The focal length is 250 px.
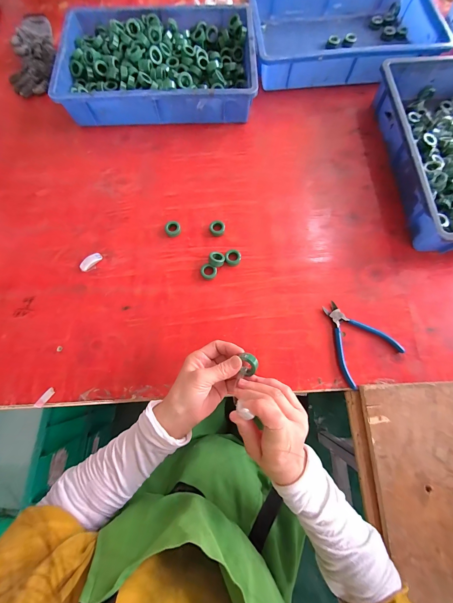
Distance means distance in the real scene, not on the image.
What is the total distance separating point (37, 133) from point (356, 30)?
2.880 ft

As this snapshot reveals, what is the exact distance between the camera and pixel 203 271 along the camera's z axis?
47.3cm

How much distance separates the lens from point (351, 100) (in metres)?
0.621

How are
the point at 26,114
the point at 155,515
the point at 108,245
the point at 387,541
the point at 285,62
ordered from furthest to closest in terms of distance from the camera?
1. the point at 26,114
2. the point at 285,62
3. the point at 108,245
4. the point at 387,541
5. the point at 155,515

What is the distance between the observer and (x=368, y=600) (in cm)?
28.5

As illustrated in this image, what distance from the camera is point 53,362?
436 millimetres

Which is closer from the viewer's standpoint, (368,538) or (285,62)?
(368,538)

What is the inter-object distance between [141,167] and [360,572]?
752 millimetres

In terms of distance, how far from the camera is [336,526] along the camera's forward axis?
297 millimetres

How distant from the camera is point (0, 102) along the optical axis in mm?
626

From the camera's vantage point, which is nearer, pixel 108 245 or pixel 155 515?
pixel 155 515

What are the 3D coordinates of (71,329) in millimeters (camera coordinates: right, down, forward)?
(-282, 51, 452)

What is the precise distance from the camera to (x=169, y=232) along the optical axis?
500mm

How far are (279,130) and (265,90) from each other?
4.94 inches

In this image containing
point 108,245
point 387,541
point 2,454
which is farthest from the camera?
point 2,454

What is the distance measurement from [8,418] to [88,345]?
0.736 metres

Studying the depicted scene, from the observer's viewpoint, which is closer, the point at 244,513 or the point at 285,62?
the point at 244,513

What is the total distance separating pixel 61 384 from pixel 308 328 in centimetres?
44.4

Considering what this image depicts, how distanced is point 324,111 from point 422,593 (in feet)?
3.002

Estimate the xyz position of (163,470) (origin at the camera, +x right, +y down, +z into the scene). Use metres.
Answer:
(-0.110, 0.299, 0.439)

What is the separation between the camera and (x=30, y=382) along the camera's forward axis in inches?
16.80

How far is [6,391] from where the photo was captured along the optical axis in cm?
42.2

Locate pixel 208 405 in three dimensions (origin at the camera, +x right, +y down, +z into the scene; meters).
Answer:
(-0.024, 0.142, 0.337)
